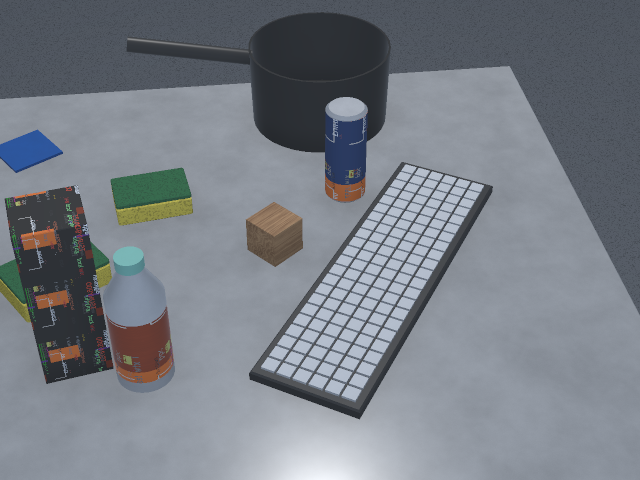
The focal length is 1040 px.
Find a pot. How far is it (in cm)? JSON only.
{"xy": [301, 58], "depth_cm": 157.0}
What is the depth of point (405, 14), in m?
3.408
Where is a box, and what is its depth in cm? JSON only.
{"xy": [59, 282], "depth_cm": 103.7}
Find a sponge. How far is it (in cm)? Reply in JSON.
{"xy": [151, 196], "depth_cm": 132.0}
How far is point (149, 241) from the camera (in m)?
1.302
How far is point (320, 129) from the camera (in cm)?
142.7
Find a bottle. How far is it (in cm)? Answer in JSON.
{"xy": [138, 324], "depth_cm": 104.3}
